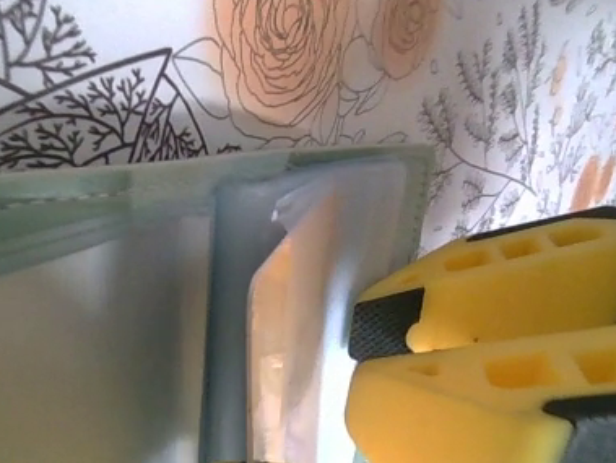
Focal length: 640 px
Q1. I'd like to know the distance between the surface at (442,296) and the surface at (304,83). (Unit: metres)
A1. roughly 0.056 metres

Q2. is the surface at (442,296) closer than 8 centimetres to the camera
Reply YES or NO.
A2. NO

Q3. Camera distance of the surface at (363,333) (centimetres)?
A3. 14.7 centimetres.

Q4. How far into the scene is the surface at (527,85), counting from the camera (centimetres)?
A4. Roughly 22.0 centimetres from the viewpoint.

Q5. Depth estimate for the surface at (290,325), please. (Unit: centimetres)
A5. Somewhere near 12.2 centimetres.

